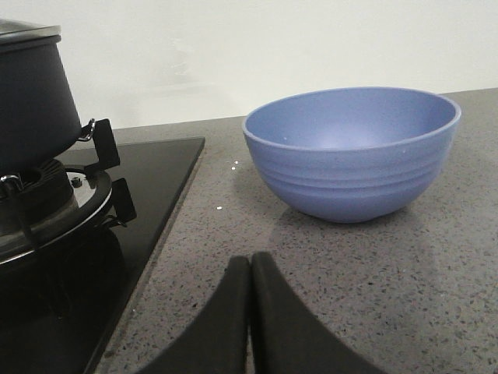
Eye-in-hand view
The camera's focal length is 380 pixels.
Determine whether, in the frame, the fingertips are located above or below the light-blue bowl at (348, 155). Below
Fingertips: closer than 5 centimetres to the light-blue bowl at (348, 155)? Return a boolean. False
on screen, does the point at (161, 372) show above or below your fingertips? Below
